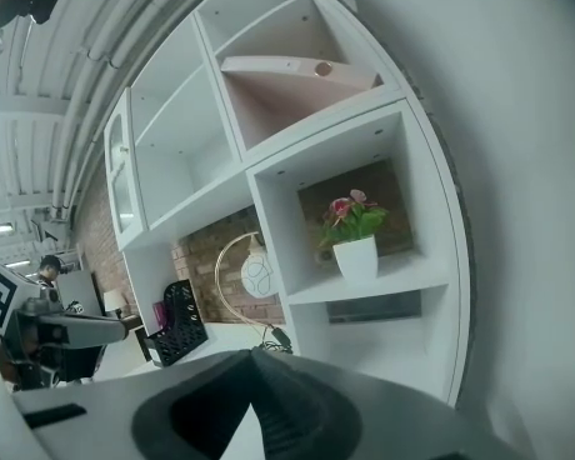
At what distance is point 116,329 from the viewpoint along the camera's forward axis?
5.75 inches

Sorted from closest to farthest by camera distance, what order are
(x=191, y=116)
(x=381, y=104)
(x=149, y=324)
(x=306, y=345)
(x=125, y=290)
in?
1. (x=381, y=104)
2. (x=306, y=345)
3. (x=191, y=116)
4. (x=149, y=324)
5. (x=125, y=290)

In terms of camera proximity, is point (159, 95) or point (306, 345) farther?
point (159, 95)

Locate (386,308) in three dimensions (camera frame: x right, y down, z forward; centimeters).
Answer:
(29.3, 21.3, 49.6)

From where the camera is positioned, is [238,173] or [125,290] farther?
[125,290]

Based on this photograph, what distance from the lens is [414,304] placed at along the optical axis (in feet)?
1.453

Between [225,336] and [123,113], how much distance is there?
1024mm

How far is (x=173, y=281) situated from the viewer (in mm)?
781

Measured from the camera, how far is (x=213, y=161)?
2.216 feet

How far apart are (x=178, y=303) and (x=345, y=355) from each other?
68.2cm

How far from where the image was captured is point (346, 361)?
0.419 metres

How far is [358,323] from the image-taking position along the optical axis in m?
0.500

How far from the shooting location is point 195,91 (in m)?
0.439

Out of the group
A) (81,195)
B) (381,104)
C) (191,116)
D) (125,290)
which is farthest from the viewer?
(81,195)

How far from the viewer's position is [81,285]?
148.6 centimetres

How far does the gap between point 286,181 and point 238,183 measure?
110 mm

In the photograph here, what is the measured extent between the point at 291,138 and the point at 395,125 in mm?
170

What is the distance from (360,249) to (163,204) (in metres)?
0.624

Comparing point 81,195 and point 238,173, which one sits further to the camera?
point 81,195

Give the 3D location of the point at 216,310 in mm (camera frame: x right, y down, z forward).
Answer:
(-336, 389, 812)

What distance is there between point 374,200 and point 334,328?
393 millimetres

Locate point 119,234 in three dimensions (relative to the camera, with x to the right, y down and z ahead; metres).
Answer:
(-0.675, -0.005, 0.585)

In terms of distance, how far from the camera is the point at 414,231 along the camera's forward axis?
1.328 ft
